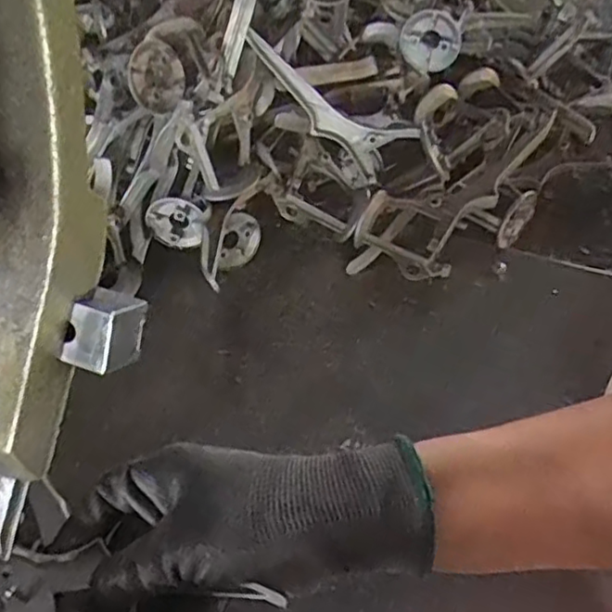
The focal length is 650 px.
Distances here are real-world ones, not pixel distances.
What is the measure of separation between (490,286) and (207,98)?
0.762 ft

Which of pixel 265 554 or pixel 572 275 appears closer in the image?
pixel 265 554

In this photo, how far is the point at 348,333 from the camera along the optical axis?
442 millimetres

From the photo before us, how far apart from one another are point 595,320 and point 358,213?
177 mm

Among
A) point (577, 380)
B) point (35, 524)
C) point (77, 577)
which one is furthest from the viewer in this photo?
point (577, 380)

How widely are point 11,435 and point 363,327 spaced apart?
0.283m

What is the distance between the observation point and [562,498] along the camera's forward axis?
272 millimetres

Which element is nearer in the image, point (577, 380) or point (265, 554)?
point (265, 554)

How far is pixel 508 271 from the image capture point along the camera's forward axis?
1.534 ft

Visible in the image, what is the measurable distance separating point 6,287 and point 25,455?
54 mm

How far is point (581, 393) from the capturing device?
0.407 m

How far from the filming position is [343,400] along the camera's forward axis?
0.408 meters

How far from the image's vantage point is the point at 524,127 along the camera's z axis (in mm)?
526

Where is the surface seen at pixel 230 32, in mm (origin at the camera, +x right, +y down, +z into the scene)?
(-49, -179, 427)

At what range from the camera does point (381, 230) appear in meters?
0.471

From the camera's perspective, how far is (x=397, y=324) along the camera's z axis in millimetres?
448

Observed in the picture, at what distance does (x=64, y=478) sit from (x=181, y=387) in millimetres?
88

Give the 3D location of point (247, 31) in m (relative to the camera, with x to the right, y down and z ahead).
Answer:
(-0.039, -0.181, 0.430)

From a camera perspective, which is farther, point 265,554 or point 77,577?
point 77,577

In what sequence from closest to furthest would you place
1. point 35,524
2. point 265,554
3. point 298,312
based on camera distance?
1. point 265,554
2. point 35,524
3. point 298,312

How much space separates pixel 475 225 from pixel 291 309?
149 mm

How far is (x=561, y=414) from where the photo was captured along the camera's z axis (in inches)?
11.89

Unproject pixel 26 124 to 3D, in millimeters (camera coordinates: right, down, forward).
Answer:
(-73, -47, 168)
